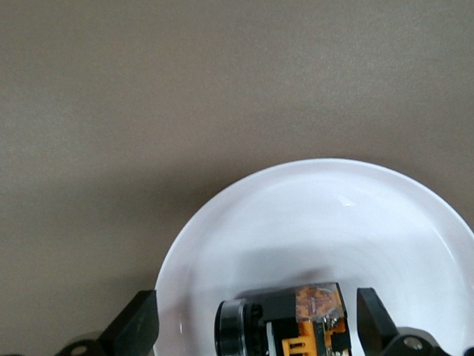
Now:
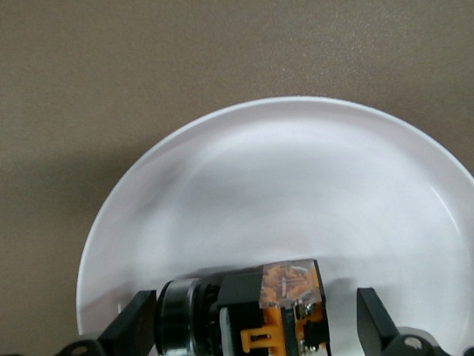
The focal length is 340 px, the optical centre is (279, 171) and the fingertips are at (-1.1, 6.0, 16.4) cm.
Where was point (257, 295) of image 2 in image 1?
[293, 312]
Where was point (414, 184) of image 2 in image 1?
[412, 218]
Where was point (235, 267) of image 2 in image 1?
[274, 289]
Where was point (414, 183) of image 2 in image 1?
[413, 217]
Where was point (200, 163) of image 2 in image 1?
[244, 207]
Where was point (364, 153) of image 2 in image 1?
[372, 196]
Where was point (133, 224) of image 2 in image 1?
[193, 256]
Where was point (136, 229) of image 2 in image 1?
[195, 260]
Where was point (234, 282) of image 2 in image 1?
[274, 302]
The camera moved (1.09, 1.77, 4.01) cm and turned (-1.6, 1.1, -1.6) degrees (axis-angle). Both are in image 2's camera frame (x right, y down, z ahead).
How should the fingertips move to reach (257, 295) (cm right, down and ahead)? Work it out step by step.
In image 1: (293, 312)
Lens distortion: small
Without the rotation = (293, 312) rotated by (1.6, -1.1, 1.6) degrees = (283, 301)
Disparity in x = 283 - 257 = 26 px
Pixels from centre = 283 - 279 = 4 px
Depth = (focal length · move right - pixels from centre · move ahead) / disparity = (340 · 1.09 - 4 · 4.01) / 26 = (370.6 - 16.04) / 26 = 354.56 / 26 = 13.6 cm
Right of the camera = (x - centre x) · depth / focal length = (257 - 279) · 13.6 / 340 = -0.9 cm
Down from the camera = (y - centre y) · depth / focal length = (295 - 171) · 13.6 / 340 = 5.0 cm
Offset = (right, down, depth) - fingertips = (-0.9, 5.0, 13.6) - (-1.1, 6.0, 16.4) = (0.2, -1.0, -2.8) cm
Would the fingertips close on that exact spot? maybe
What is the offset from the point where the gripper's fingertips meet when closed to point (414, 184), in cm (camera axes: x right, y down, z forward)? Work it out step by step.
In image 1: (412, 218)
Lens distortion: small
Without the rotation = (412, 218) rotated by (1.6, -1.1, 1.6) degrees = (403, 212)
Disparity in y = 212 - 184 = 28 px
Pixels from centre = 212 - 171 = 41 px
Depth = (focal length · move down - pixels from centre · move ahead) / disparity = (340 · 1.77 - 41 · 4.01) / 28 = (601.8 - 164.41) / 28 = 437.39 / 28 = 15.6 cm
Right of the camera = (x - centre x) · depth / focal length = (414 - 279) · 15.6 / 340 = 6.2 cm
Down from the camera = (y - centre y) · depth / focal length = (184 - 171) · 15.6 / 340 = 0.6 cm
Offset = (right, down, depth) - fingertips = (6.2, 0.6, 15.6) - (-1.1, 6.0, 16.4) = (7.3, -5.4, -0.8) cm
Would the fingertips close on that exact spot? no
